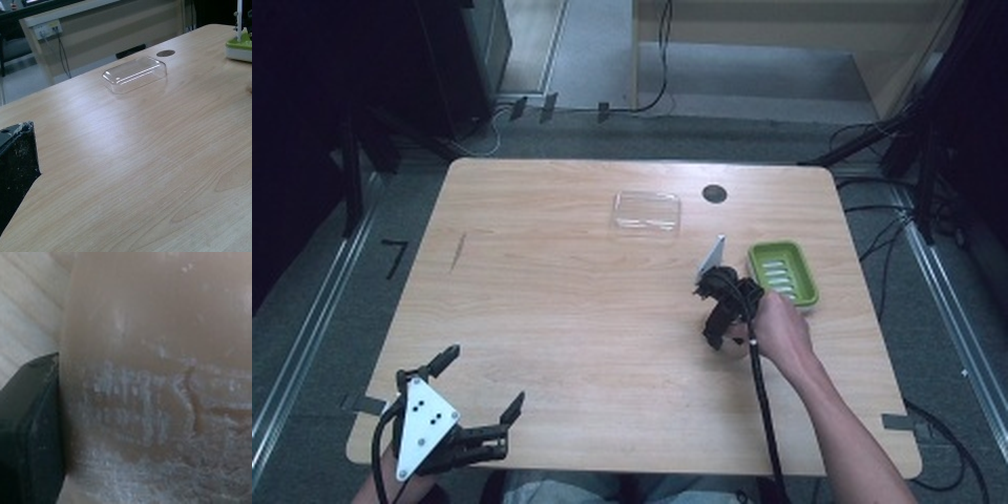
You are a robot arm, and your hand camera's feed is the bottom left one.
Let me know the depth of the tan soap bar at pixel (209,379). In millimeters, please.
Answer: Roughly 58 mm from the viewpoint.
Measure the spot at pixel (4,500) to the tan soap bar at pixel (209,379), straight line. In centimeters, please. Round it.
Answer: approx 3 cm
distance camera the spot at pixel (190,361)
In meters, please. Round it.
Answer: 0.06 m from the camera.
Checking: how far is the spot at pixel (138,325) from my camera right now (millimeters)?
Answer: 60 mm.
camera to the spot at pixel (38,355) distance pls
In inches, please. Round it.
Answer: The depth is 4 in.
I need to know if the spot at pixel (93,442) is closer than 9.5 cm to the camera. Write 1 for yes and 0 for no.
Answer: 1
